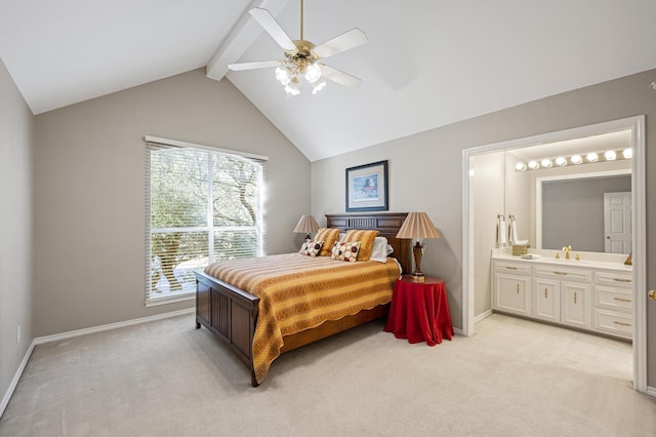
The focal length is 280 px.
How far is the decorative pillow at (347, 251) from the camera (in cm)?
371.9
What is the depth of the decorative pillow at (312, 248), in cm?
422.3
